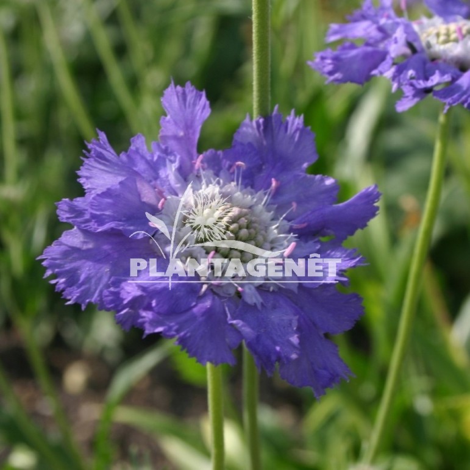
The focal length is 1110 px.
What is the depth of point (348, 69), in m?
0.264
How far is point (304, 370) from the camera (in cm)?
22.3
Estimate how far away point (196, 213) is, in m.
0.239
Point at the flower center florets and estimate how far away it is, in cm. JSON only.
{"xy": [234, 220], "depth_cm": 24.2}
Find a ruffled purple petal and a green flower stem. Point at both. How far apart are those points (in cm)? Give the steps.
Ruffled purple petal: at (91, 263), depth ≈ 22.5 cm
Green flower stem: at (413, 286), depth ≈ 26.9 cm
Offset across the image ≈ 7.2 cm
Depth offset = 26.9 − 22.5 = 4.4 cm
Total distance = √(offset across the image² + depth offset²) = √(7.2² + 4.4²) = 8.4 cm
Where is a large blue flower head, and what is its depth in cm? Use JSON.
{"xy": [219, 230], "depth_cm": 23.9}
